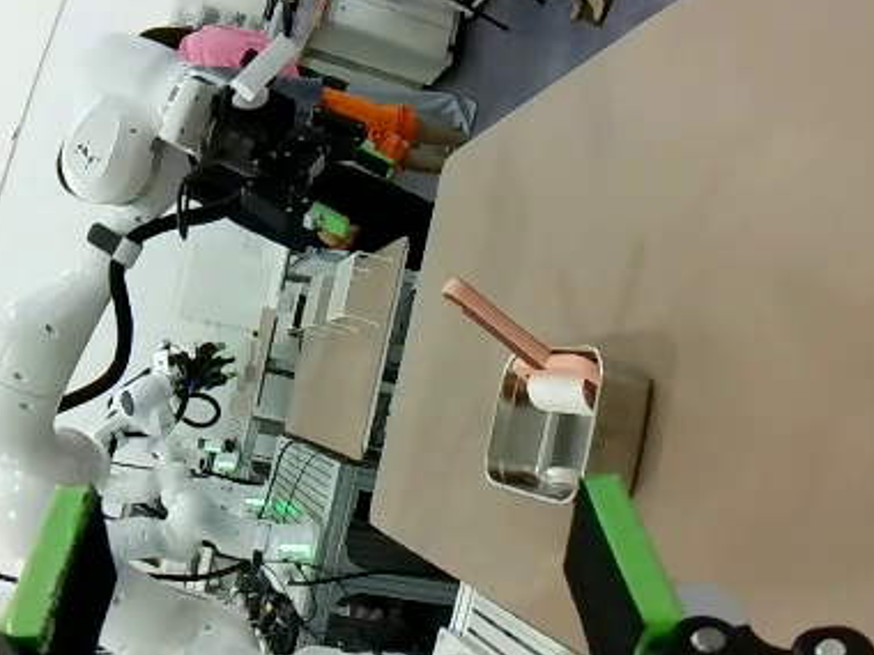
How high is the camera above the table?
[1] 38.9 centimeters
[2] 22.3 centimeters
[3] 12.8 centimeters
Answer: 1
